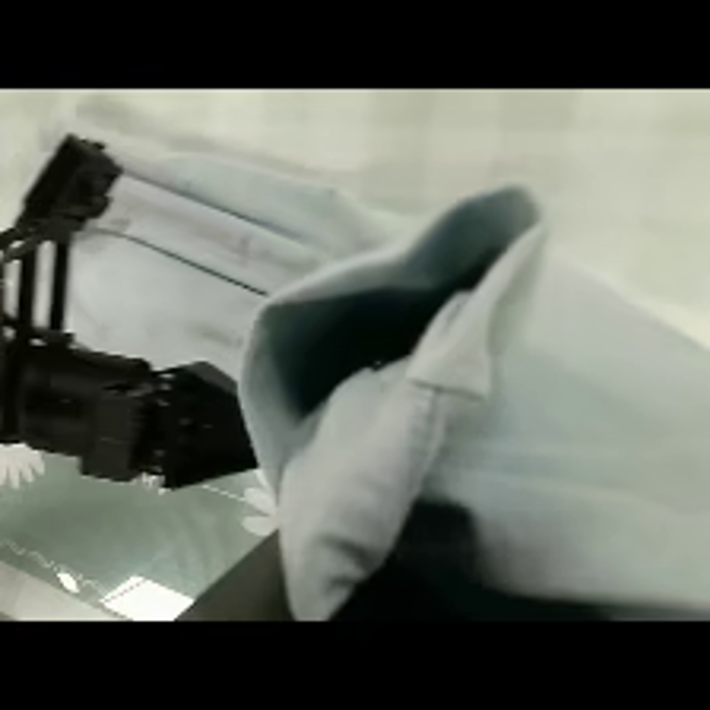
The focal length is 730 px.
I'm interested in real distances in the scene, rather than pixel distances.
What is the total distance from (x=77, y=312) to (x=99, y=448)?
210 mm

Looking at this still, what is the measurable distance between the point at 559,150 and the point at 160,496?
1.200ft

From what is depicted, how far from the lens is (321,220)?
1.488ft

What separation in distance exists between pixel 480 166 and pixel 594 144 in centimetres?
5.9

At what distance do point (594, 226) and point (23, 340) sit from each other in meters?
0.311

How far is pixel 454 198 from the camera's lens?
16.24 inches

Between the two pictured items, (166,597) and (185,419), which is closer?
(185,419)

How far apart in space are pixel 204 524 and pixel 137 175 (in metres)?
0.260

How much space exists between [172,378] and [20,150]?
0.330m

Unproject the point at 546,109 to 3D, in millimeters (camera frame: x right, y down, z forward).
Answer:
(125, -149, 381)

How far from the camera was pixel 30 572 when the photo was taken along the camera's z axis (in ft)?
2.126

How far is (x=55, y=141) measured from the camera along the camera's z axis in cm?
57.1

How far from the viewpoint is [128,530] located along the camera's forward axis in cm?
57.9

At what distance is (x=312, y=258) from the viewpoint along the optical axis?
457 mm

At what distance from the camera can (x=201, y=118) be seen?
497 millimetres

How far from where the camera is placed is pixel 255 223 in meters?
0.482

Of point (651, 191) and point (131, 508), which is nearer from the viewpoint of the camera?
point (651, 191)

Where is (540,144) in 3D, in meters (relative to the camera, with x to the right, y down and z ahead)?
(0.123, -0.133, 0.385)

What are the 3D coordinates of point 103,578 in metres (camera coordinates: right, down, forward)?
(-0.169, 0.152, 0.600)

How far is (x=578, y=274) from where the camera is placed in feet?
1.252

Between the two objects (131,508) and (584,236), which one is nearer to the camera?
(584,236)
